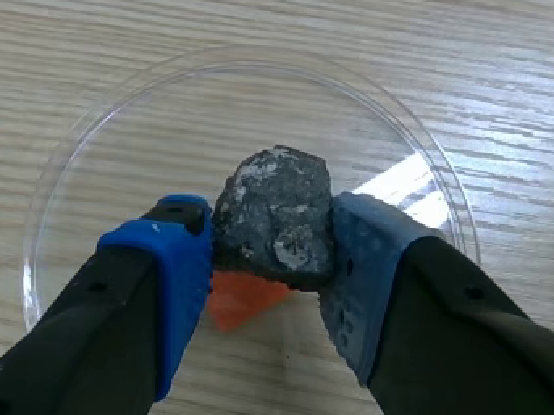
Looking at this photo, what's the depth of the petri dish at (265, 414) (inches)? No need to be exact.
Answer: 5 inches
Width across the rough grey mineral, please. Use inches. No need to be exact.
Answer: 1 inch
How much distance separates the camera from the rough grey mineral (inches)? No need to be exact.
Answer: 5 inches
